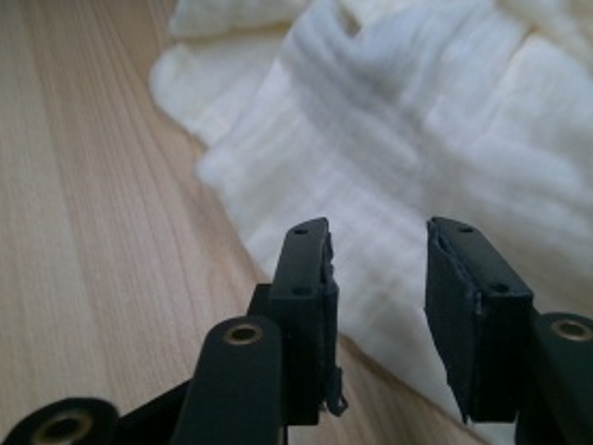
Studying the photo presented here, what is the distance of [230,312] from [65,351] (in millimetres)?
45

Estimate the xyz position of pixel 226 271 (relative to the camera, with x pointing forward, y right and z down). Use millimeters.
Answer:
(133, -19, 14)

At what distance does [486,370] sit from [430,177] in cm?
6.9

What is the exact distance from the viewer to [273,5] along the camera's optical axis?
174 millimetres

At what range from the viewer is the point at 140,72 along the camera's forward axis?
0.17 m

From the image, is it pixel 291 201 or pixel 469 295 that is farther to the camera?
pixel 291 201

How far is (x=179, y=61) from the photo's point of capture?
0.17m

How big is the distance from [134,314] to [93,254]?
0.02 meters

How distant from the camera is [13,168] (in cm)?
16.2

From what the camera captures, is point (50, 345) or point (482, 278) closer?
point (482, 278)

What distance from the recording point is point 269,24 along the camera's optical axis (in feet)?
0.57

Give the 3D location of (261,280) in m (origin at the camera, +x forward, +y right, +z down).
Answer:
(0.129, -0.009, 0.016)

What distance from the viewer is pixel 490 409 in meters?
0.07

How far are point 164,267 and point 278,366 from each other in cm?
8.3

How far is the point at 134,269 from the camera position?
13.8cm

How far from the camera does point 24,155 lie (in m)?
0.16

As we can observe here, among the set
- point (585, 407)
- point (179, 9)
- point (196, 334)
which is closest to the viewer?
point (585, 407)

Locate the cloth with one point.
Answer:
(529, 127)
